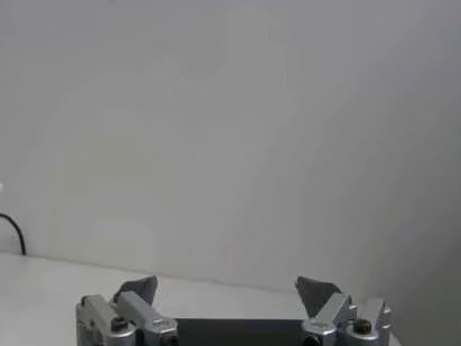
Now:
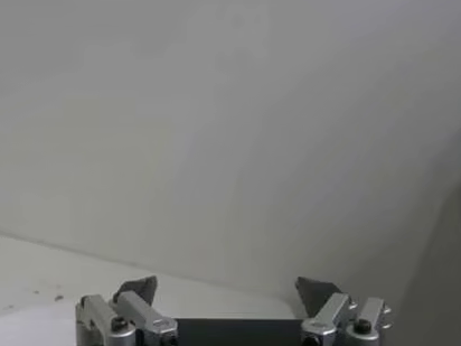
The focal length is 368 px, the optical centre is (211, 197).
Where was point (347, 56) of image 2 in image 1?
[400, 61]
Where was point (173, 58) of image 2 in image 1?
[233, 87]
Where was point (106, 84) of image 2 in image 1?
[174, 119]
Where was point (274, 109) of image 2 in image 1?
[333, 121]
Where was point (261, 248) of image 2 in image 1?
[335, 255]
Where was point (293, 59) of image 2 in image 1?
[347, 72]
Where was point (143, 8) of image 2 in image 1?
[201, 47]
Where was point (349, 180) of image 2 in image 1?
[418, 180]
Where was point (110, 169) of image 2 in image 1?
[184, 196]
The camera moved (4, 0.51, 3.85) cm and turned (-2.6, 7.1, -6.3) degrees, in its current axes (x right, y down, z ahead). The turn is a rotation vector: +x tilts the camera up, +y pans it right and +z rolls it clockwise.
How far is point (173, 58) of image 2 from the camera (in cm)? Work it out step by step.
Same point in image 1: (233, 87)
Lens distortion: small
With the camera's turn undone = (233, 87) rotated by (2.6, -7.1, 6.3) degrees = (200, 69)
Shift in x = 200 - 173 = 27 px
Pixels from centre = 200 - 211 = -11 px
Depth = (focal length * move right - pixels from centre * move ahead) / shift = (368 * 4 - (-11) * 3.85) / 27 = (1472 - (-42.35)) / 27 = 1514.35 / 27 = 56.1 cm
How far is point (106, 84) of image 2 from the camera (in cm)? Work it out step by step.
Same point in image 1: (174, 119)
Lens distortion: small
With the camera's turn undone = (174, 119) rotated by (2.6, -7.1, 6.3) degrees = (137, 93)
Shift in x = 137 - 106 = 31 px
Pixels from centre = 137 - 211 = -74 px
Depth = (focal length * move right - pixels from centre * move ahead) / shift = (368 * 4 - (-74) * 3.85) / 31 = (1472 - (-284.9)) / 31 = 1756.9 / 31 = 56.7 cm
